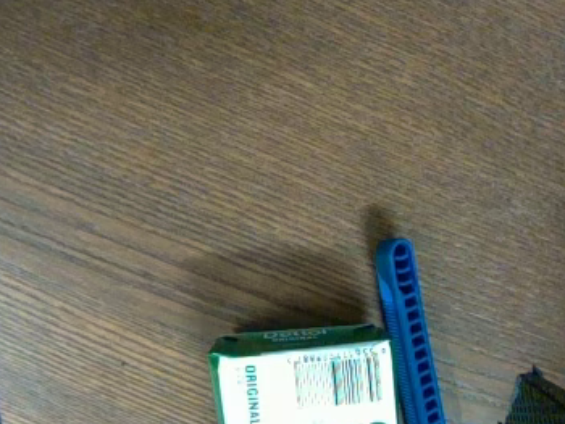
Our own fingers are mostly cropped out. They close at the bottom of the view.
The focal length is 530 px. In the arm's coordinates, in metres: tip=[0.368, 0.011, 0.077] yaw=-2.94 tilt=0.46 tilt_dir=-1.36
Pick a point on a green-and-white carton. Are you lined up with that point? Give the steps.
Green-and-white carton: at (305, 399)
Spot straight below the gripper: (255, 322)
Offset right in the image ≈ 0.014 m
Offset up in the image ≈ -0.019 m
Image right, in the arm's axes = (cos(yaw), sin(yaw)) = (cos(-2.94), sin(-2.94)) = (-0.980, -0.200)
Image up, in the arm's axes = (-sin(yaw), cos(yaw)) = (0.200, -0.980)
Move = offset right × image right + offset up × image up = 0.014 × (-0.980, -0.200) + (-0.019) × (0.200, -0.980) = (-0.018, 0.016) m
Goal = tip + move = (0.368, 0.011) + (-0.018, 0.016) = (0.350, 0.027) m
Distance to move = √((-0.018)² + 0.016²) = 0.024 m
Lined up (within 0.02 m)? 0.024 ≥ 0.02, so no
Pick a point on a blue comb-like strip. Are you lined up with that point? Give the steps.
Blue comb-like strip: at (394, 253)
Spot straight below the gripper: (255, 322)
Offset right in the image ≈ 0.045 m
Offset up in the image ≈ 0.022 m
Image right, in the arm's axes = (cos(yaw), sin(yaw)) = (cos(-2.94), sin(-2.94)) = (-0.980, -0.200)
Image up, in the arm's axes = (-sin(yaw), cos(yaw)) = (0.200, -0.980)
Move = offset right × image right + offset up × image up = 0.045 × (-0.980, -0.200) + 0.022 × (0.200, -0.980) = (-0.040, -0.031) m
Goal = tip + move = (0.368, 0.011) + (-0.040, -0.031) = (0.328, -0.020) m
Distance to move = √((-0.040)² + (-0.031)²) = 0.051 m
Lined up (within 0.02 m)? 0.051 ≥ 0.02, so no
